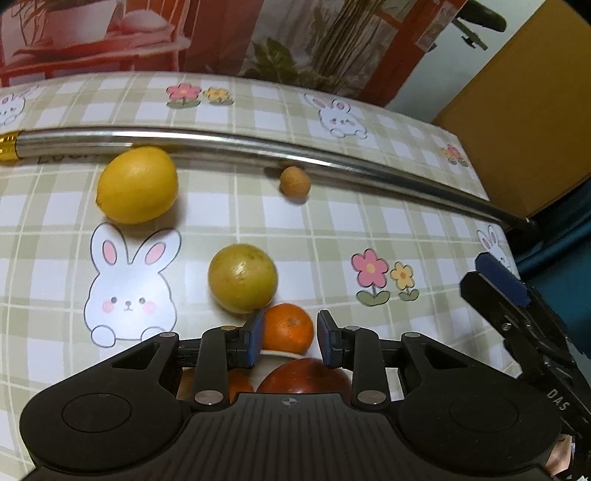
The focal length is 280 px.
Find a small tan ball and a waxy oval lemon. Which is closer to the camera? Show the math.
Small tan ball: at (294, 181), depth ≈ 21.7 cm
Waxy oval lemon: at (136, 185), depth ≈ 14.4 cm
Depths: 14.4 < 21.7
Answer: waxy oval lemon
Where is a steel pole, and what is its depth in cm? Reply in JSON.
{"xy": [221, 140], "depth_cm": 20.2}
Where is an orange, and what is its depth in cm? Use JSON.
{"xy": [286, 327], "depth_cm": 15.1}
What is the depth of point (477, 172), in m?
0.458
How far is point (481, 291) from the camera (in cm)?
11.7
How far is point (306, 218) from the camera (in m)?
0.225
